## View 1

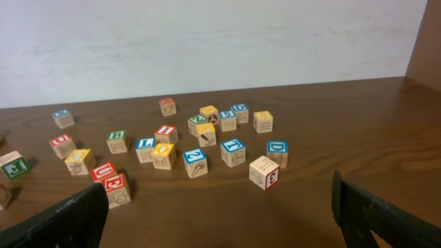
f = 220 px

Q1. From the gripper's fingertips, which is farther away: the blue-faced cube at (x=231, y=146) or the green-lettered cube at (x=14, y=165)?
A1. the green-lettered cube

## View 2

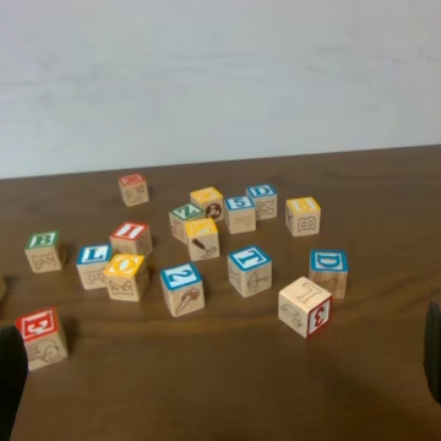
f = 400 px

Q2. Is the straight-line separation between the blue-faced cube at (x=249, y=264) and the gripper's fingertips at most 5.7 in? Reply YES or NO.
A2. NO

